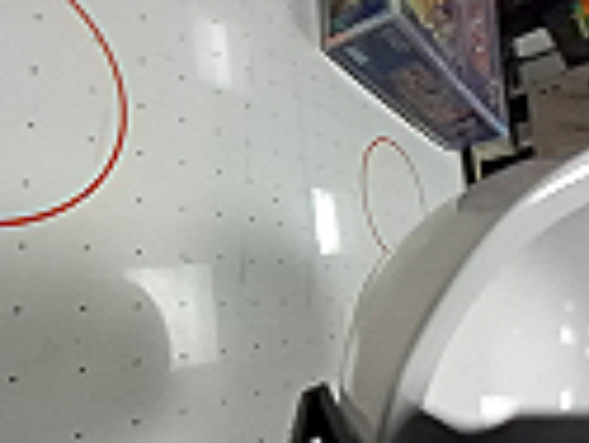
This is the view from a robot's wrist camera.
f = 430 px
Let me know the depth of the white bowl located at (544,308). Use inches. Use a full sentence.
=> The white bowl located at (544,308) sits 6.1 inches from the camera.
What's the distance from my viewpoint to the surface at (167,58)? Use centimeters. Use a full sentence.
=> From where the picture was taken, the surface at (167,58) is about 23.8 centimeters away.
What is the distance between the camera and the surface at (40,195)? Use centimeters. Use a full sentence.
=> The surface at (40,195) lies at roughly 17.5 centimeters from the camera.
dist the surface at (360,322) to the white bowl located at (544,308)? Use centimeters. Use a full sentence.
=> Taking depth into account, the surface at (360,322) and the white bowl located at (544,308) are 8.0 centimeters apart.
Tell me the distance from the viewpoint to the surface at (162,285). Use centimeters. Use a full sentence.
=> The surface at (162,285) lies at roughly 21.1 centimeters from the camera.
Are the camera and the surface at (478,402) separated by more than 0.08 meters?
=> Yes.
